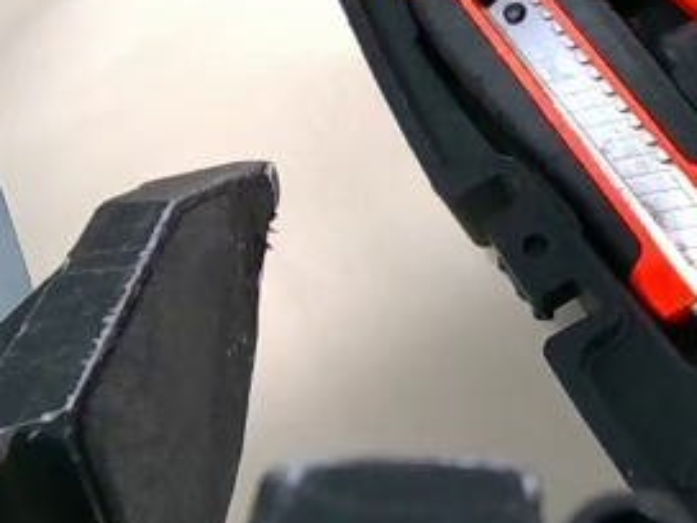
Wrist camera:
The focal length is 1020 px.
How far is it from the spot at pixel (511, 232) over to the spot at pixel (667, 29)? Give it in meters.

0.071m

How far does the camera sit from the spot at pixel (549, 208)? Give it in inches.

7.5in

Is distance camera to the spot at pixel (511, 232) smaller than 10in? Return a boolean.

true

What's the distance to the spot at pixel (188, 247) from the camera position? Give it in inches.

3.2in

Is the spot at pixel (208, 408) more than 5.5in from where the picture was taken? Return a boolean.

false

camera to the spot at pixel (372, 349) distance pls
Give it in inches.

8.5in

